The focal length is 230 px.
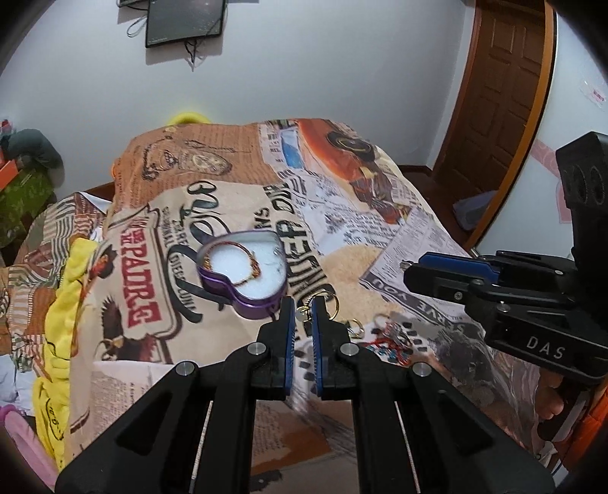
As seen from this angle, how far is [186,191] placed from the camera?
1.220 ft

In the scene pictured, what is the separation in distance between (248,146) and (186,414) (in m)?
0.671

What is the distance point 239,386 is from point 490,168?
2079 millimetres

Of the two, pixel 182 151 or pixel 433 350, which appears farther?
pixel 182 151

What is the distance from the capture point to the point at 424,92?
1.427 meters

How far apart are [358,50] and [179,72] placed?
107.4cm

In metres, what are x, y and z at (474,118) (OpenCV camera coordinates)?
(1.412, -1.052, 1.342)

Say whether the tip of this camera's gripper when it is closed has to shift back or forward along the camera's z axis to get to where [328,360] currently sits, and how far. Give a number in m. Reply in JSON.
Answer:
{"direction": "back", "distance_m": 0.054}

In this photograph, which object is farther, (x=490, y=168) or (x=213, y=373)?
(x=490, y=168)

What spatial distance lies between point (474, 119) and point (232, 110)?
6.092 ft

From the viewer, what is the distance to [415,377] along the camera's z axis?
62mm

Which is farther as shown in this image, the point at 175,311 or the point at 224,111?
the point at 224,111

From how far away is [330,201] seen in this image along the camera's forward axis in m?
0.435

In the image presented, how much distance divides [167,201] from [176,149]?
0.184 meters

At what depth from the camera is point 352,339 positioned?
18.9 cm

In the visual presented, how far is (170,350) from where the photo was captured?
6.58 inches

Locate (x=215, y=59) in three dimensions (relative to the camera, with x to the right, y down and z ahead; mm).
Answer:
(-473, -976, 875)

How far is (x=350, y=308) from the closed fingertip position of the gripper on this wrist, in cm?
9.6

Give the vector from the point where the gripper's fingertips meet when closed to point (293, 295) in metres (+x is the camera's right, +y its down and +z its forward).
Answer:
(-0.012, 0.020, 0.118)

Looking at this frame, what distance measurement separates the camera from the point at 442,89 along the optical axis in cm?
143.5

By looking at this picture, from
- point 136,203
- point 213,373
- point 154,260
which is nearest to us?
point 213,373

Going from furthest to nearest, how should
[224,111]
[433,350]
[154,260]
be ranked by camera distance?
[224,111], [154,260], [433,350]

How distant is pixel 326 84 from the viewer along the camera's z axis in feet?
3.934

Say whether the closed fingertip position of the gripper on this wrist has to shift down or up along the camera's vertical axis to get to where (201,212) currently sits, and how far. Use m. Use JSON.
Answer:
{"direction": "up", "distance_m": 0.085}

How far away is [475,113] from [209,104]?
6.513 ft

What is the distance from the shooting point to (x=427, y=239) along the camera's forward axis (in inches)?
14.86

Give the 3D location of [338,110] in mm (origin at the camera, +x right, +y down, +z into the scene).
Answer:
(220, -895, 1362)
